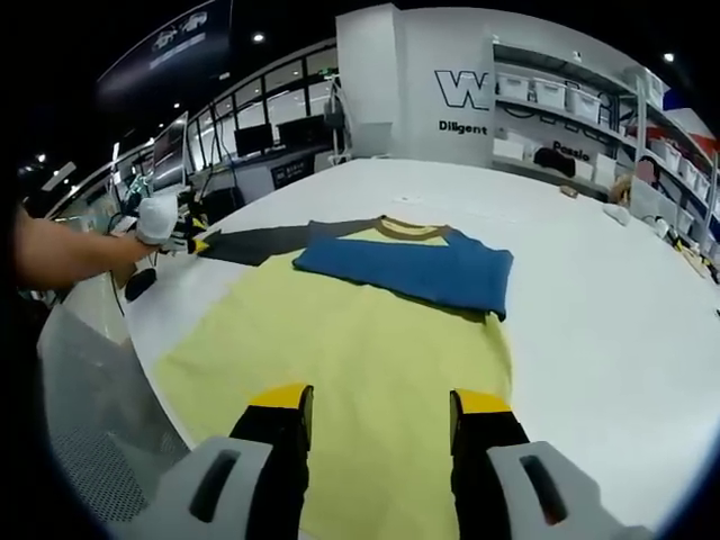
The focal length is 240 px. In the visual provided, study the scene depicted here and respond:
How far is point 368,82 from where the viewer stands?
1.845 metres

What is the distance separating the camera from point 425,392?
176 millimetres

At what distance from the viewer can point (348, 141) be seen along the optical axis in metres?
2.277

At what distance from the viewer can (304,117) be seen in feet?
9.928

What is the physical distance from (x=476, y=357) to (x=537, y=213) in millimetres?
487

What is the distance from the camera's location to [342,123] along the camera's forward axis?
213.6 centimetres

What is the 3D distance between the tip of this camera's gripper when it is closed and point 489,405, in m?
0.060

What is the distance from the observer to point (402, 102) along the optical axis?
1981mm

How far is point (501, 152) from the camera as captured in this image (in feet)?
5.061

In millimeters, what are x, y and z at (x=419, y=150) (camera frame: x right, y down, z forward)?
(525, -1489, 2359)

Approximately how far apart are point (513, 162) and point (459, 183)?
140.9 cm

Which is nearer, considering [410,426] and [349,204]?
[410,426]

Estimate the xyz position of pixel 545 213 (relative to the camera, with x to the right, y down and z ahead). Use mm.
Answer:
(446, -178, 478)

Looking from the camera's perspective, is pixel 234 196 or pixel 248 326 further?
pixel 234 196

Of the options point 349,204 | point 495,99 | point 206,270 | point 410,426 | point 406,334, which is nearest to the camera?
point 410,426

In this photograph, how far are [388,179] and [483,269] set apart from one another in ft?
1.775

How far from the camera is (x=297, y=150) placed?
2167mm

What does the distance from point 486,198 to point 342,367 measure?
0.560 meters

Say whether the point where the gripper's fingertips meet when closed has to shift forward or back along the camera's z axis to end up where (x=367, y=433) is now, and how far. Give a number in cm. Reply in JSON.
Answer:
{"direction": "forward", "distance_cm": 2.4}

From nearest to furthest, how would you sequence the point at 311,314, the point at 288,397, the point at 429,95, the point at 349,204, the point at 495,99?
the point at 288,397
the point at 311,314
the point at 349,204
the point at 495,99
the point at 429,95

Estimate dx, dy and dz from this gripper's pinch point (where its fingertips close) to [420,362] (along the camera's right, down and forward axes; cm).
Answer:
(3.1, 1.6, 7.2)

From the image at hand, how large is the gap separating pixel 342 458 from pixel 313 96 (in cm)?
417.6

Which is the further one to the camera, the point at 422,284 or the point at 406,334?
the point at 422,284

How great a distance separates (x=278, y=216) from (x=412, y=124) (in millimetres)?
2412

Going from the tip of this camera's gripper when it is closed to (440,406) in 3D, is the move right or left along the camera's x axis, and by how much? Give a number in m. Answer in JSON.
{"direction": "right", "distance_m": 0.042}

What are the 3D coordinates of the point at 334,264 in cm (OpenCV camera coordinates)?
(-5.1, -2.3, 32.0)

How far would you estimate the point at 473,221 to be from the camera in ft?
1.411
